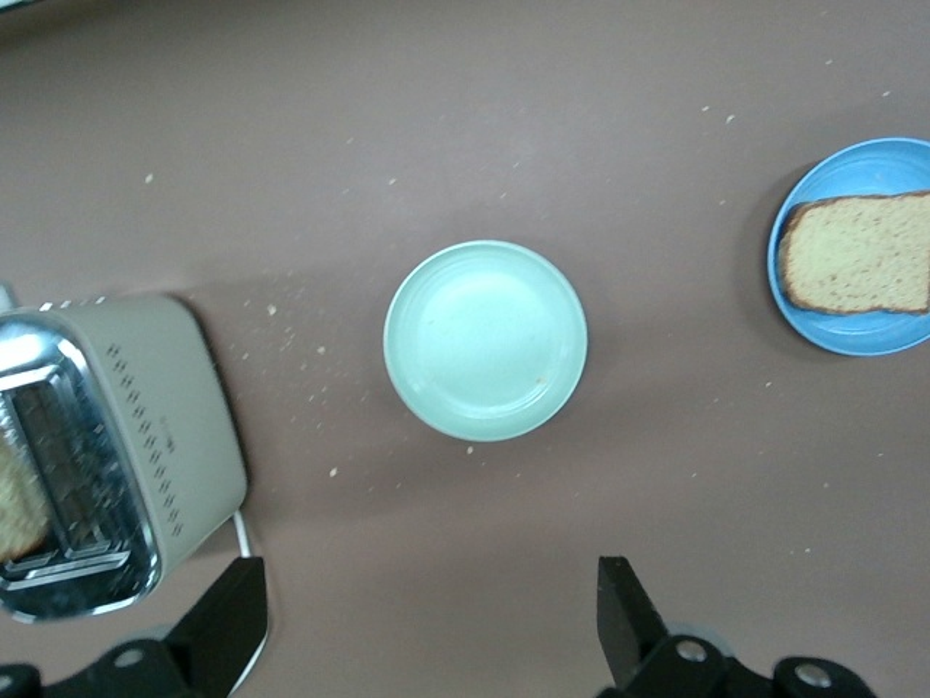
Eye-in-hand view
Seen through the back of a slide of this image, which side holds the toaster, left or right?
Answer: right
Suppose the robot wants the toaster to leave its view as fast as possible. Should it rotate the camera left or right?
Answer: right
